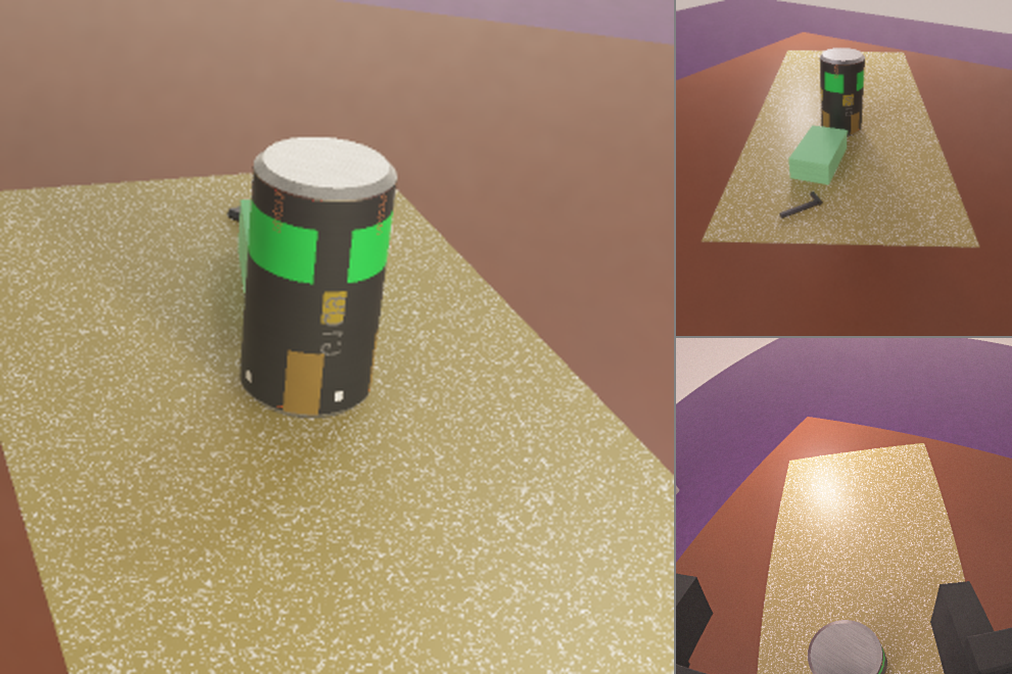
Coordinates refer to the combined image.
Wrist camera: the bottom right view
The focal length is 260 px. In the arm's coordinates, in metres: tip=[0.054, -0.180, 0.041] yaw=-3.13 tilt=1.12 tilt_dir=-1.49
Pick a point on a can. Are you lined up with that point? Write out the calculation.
Can: pixel (847, 656)
Where the gripper would land if it went straight down: (857, 647)
Error right in the image ≈ -0.009 m
Error up in the image ≈ -0.007 m
Image right, in the arm's axes = (cos(yaw), sin(yaw)) = (cos(-3.13), sin(-3.13)) = (-1.000, -0.012)
Image up, in the arm's axes = (-sin(yaw), cos(yaw)) = (0.012, -1.000)
Move = error right × image right + error up × image up = -0.009 × (-1.000, -0.012) + (-0.007) × (0.012, -1.000) = (0.009, 0.007) m
Goal = tip + move = (0.054, -0.180) + (0.009, 0.007) = (0.063, -0.173) m
Distance to move = √(0.009² + 0.007²) = 0.011 m
Lined up (within 0.02 m)? 0.011 < 0.02, so yes
